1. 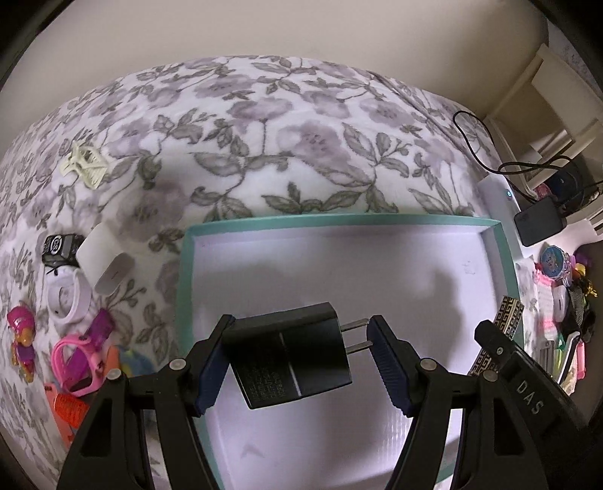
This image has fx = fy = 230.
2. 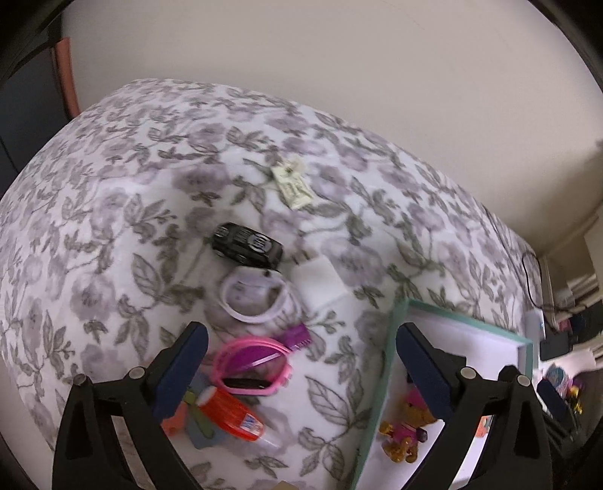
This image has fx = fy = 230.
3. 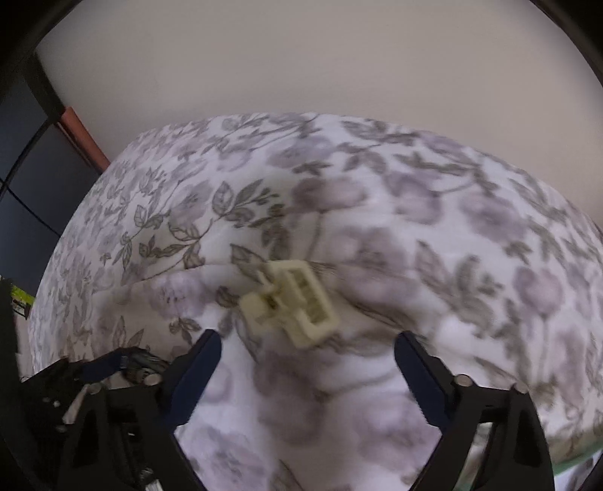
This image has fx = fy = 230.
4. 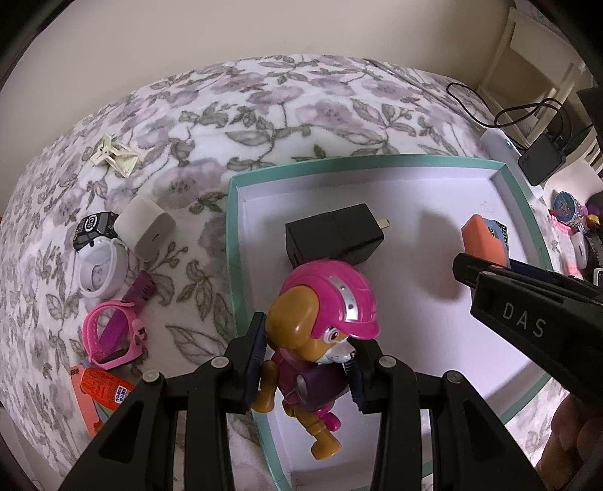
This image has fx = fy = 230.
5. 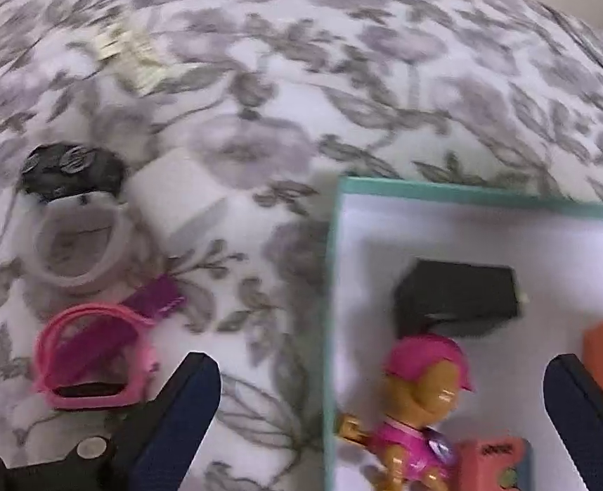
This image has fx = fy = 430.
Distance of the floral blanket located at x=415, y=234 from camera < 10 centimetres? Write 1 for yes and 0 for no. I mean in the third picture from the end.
0
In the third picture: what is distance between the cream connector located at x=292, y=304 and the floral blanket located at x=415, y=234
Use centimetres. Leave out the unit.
11.4
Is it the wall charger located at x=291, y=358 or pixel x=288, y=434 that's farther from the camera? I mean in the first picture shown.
pixel x=288, y=434
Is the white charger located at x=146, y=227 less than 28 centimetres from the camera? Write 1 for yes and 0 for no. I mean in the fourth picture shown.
1
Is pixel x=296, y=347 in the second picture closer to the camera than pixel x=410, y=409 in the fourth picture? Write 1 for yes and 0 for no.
0
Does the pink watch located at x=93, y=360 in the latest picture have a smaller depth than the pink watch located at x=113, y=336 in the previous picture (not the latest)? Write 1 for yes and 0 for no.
0
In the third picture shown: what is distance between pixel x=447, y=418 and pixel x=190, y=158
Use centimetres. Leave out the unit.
38.5
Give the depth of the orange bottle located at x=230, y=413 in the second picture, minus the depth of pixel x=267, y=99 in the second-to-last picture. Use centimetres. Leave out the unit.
-9.5
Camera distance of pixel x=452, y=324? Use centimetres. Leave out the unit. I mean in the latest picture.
17.9
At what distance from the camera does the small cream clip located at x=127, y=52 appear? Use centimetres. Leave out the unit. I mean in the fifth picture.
24.2
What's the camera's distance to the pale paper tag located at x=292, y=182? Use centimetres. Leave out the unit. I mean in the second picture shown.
27.2
